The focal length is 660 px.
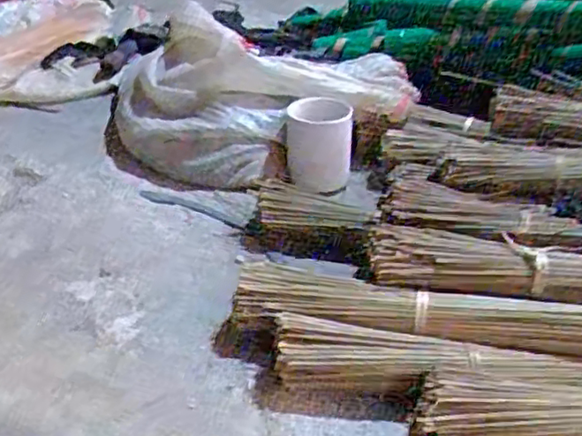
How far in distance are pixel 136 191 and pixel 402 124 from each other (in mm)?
363

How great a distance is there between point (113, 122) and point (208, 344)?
0.467m

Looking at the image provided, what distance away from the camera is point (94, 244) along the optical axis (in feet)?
2.361

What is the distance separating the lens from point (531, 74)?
100.3 centimetres

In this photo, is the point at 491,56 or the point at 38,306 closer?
the point at 38,306

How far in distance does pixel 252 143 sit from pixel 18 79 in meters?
0.497

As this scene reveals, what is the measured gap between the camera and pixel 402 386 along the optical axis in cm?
52.1

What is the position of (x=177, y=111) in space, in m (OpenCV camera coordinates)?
(-0.149, -0.140, 0.861)

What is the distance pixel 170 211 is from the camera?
79.2 cm

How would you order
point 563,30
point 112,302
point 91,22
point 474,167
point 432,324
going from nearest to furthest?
point 432,324 < point 112,302 < point 474,167 < point 563,30 < point 91,22

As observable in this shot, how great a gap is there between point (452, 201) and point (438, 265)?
0.101 m

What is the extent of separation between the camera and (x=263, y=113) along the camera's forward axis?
0.829 m

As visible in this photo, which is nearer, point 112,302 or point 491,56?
point 112,302

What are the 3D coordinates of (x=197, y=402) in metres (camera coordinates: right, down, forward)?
(-0.075, 0.149, 0.528)

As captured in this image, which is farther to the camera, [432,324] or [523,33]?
[523,33]

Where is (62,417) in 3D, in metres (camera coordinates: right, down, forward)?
(-0.178, 0.155, 0.507)

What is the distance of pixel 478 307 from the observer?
1.831 feet

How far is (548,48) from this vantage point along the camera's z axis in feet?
3.148

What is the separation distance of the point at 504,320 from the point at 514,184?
0.772 feet

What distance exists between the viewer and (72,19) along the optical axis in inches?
49.26

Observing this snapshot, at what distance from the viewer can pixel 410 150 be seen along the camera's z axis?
828mm

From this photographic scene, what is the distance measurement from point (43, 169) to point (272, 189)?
12.86 inches

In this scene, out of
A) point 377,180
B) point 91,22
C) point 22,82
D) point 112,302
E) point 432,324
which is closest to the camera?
point 432,324
